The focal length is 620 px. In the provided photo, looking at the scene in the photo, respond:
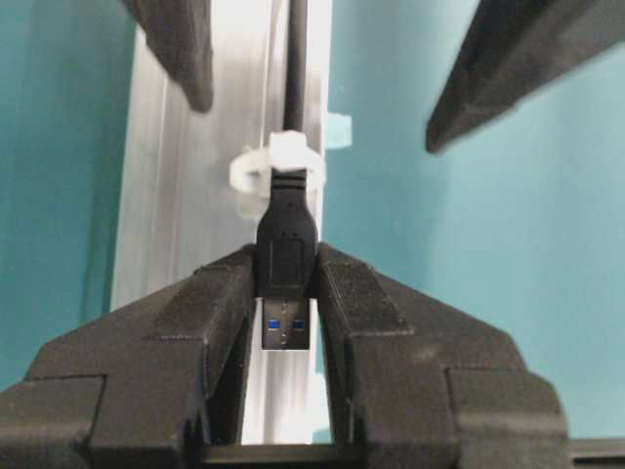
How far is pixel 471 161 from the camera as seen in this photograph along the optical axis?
21.4 cm

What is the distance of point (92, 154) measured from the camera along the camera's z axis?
0.207 metres

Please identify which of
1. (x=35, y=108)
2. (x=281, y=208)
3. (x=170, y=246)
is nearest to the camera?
(x=281, y=208)

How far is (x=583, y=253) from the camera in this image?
0.212 m

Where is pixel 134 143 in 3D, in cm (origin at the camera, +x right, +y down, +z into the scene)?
(-5.0, -2.6, 18.7)

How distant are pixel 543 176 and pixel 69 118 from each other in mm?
163

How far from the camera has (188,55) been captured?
110mm

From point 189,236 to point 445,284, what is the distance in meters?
0.086

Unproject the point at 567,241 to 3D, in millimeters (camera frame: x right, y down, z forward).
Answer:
(91, 4, 212)

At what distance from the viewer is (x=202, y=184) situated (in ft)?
0.612

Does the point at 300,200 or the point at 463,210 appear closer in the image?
the point at 300,200

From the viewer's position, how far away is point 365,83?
216 mm

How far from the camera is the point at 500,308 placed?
20.8cm

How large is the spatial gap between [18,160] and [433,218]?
140 millimetres

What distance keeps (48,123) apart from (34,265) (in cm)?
4.8

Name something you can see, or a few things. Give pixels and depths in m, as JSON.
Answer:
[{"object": "aluminium rail", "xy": [177, 225], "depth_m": 0.184}, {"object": "USB plug", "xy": [286, 243], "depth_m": 0.155}]

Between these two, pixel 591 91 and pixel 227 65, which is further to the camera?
pixel 591 91

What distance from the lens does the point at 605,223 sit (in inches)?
8.42
